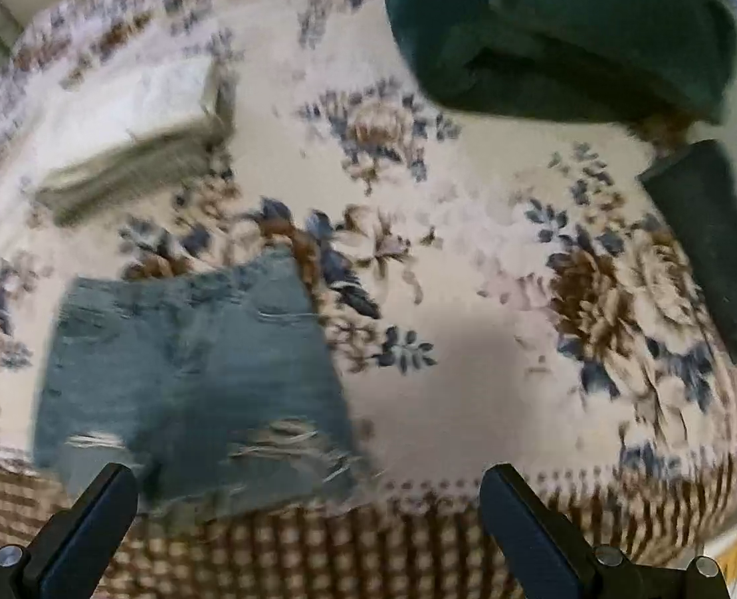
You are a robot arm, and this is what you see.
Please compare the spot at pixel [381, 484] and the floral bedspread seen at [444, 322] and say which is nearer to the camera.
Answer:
spot at pixel [381, 484]
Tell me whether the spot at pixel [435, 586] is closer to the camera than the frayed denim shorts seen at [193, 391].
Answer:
yes
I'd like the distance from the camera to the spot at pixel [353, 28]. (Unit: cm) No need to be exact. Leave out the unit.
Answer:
63
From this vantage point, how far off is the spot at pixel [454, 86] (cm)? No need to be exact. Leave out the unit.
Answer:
49
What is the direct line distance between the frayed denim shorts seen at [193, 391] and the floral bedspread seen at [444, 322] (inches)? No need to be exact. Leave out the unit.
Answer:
11
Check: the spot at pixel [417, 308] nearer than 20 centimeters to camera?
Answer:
no
